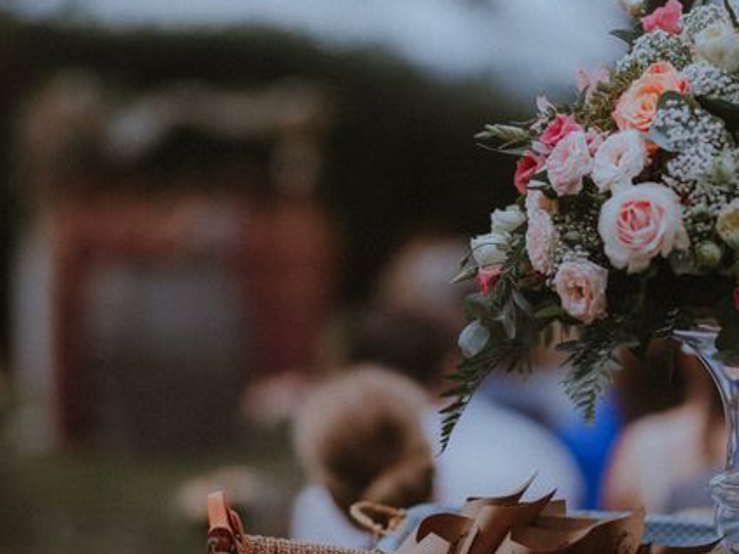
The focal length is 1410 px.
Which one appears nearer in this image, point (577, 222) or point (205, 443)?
point (577, 222)

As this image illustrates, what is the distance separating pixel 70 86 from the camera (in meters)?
10.2

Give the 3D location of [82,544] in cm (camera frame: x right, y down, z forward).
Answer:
(-164, 153, 805)

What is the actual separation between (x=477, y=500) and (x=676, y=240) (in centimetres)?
43

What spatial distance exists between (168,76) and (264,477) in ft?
11.2

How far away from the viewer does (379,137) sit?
10476mm

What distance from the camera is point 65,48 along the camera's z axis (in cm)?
1038

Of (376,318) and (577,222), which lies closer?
(577,222)

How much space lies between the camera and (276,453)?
379 inches

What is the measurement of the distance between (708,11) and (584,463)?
258 centimetres

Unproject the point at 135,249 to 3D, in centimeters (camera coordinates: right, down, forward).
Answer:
(-167, -20, 1006)

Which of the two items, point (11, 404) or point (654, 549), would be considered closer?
point (654, 549)

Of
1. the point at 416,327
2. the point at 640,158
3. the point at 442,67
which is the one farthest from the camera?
the point at 442,67

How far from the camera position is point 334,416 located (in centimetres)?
278

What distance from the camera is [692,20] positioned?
157cm

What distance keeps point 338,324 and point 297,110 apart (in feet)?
5.28

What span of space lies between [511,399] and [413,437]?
5.00 ft

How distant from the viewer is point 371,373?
2.94 metres

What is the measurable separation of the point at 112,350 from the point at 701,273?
351 inches

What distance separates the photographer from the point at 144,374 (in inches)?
397

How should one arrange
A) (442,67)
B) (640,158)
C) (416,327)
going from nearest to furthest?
(640,158) → (416,327) → (442,67)

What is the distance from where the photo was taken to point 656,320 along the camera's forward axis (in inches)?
57.7

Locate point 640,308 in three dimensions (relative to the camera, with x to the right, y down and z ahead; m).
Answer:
(0.28, 0.03, 1.45)
